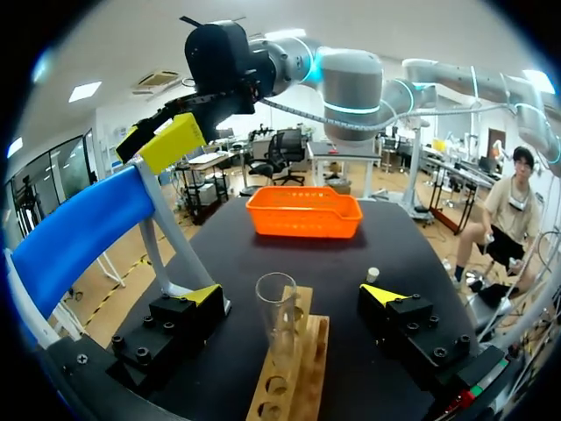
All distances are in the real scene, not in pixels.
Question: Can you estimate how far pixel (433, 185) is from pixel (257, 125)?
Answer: 4.863 m.

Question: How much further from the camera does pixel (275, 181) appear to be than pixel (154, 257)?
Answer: 3.029 m.

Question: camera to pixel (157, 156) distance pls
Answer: 0.088 m.

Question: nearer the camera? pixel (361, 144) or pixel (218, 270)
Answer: Pixel (361, 144).

